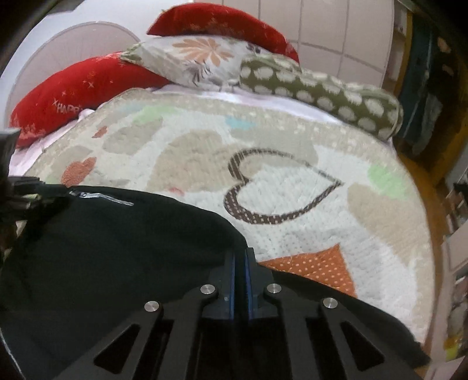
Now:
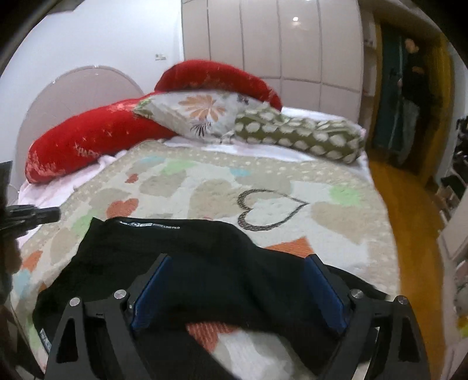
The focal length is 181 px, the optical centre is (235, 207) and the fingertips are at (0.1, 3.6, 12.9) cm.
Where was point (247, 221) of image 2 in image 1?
[240, 202]
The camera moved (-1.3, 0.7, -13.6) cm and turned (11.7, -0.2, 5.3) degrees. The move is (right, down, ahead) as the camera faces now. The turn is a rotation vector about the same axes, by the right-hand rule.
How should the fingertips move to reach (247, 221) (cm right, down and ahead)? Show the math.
In image 1: (240, 202)
Lens distortion: small
Without the rotation = (240, 202) rotated by (-11.7, 0.2, -5.3) degrees = (242, 239)
Parallax in y = 239 - 221 = 18 px
Pixels from centre = 239 - 207 = 32 px
Depth = (focal length · move down - pixels from centre · move ahead) / parallax = (181 · 0.7 - 32 · (-13.6)) / 18 = (126.7 - (-435.2)) / 18 = 561.9 / 18 = 31.2 cm
Right of the camera = (x - centre x) · depth / focal length = (247 - 235) · 31.2 / 181 = 2.1 cm
Down from the camera = (y - centre y) · depth / focal length = (221 - 207) · 31.2 / 181 = 2.4 cm
Offset = (right, down, depth) - fingertips = (2.1, 2.4, 31.2) - (0.1, 3.6, 12.9) = (2.0, -1.2, 18.3) cm
If I closed now, would that point be between the fingertips? no
